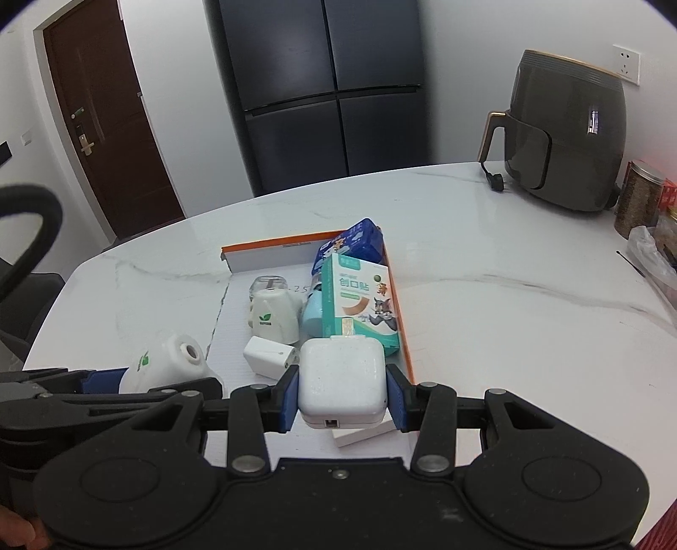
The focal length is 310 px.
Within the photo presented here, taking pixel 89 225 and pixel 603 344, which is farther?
pixel 89 225

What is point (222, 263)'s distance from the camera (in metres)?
0.490

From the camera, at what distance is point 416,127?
4.281 feet

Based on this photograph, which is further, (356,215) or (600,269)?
(356,215)

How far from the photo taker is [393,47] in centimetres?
103.0

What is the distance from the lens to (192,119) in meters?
1.051

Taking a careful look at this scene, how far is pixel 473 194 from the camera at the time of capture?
55.6 cm

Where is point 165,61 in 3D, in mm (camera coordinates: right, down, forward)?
(-696, -934, 844)

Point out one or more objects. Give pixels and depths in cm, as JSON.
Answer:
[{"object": "little white cube plug", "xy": [269, 354], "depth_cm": 29.7}, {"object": "square white charger block", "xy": [342, 381], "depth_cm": 12.2}]

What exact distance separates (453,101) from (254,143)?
86.9 centimetres

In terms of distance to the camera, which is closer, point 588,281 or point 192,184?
point 588,281

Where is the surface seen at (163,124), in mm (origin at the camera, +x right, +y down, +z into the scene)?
(-741, -721, 1026)

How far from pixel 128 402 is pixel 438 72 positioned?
149.3 cm

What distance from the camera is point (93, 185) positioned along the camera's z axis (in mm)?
1811

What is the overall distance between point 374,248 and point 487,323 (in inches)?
6.24

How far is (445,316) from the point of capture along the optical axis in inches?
14.01

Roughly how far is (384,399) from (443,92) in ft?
4.653

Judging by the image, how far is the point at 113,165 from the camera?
1769 mm
